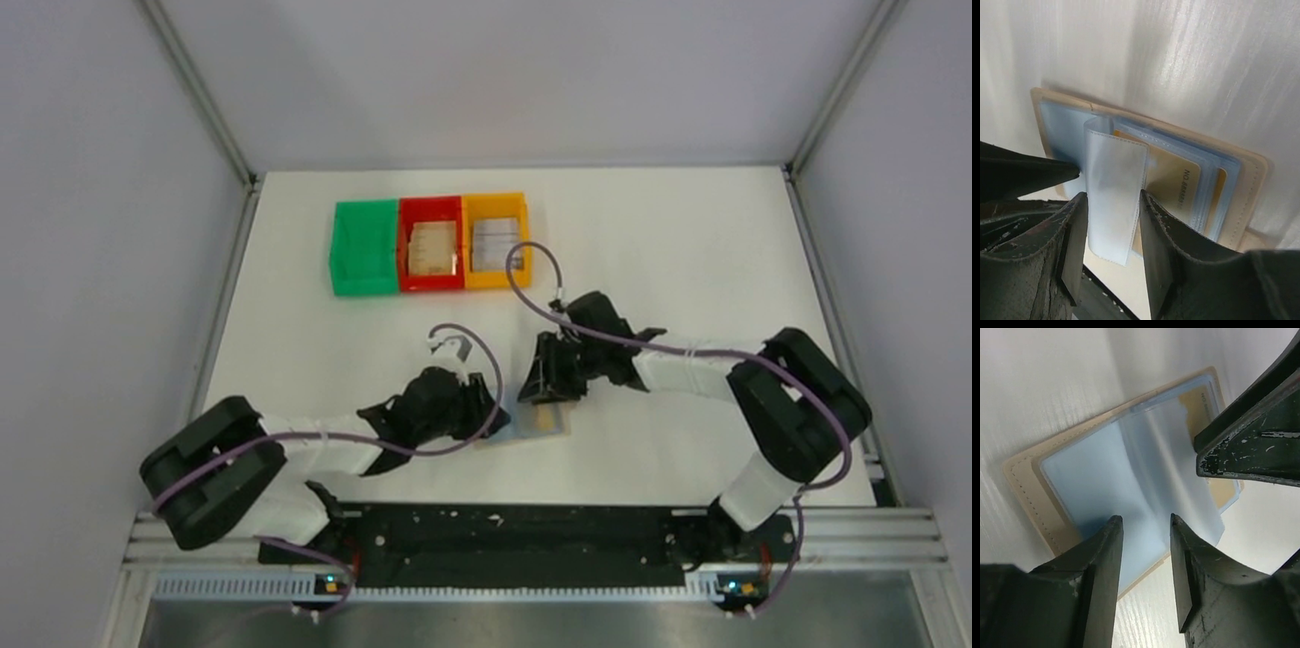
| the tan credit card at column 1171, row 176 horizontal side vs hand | Right. |
